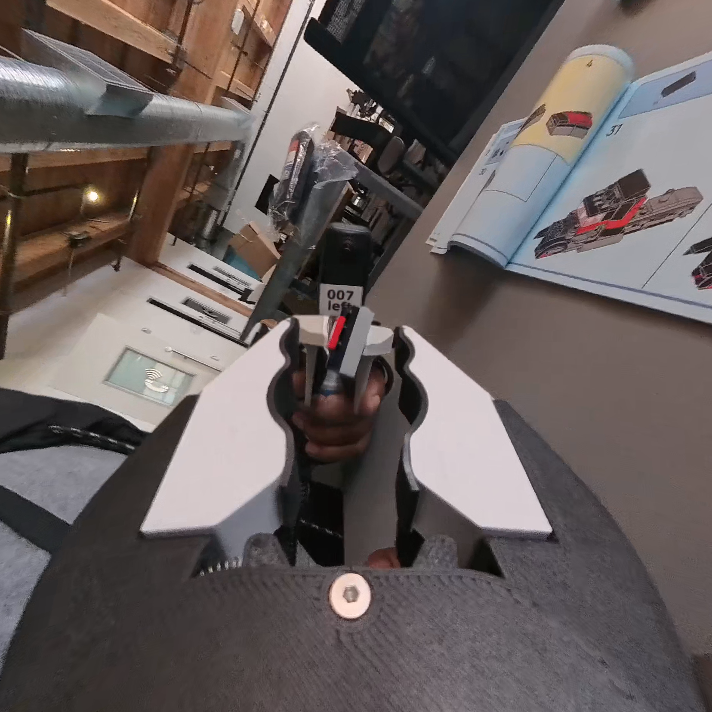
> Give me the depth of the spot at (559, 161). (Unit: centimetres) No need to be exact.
That's 21 cm.
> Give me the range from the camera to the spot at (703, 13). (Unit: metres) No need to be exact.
I'd estimate 0.19 m.
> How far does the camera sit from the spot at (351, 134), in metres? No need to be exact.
Depth: 3.00 m.
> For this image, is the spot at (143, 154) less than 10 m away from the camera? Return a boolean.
true
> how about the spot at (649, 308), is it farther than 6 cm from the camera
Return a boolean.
true
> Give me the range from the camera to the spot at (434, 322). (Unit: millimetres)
That's 301 mm.
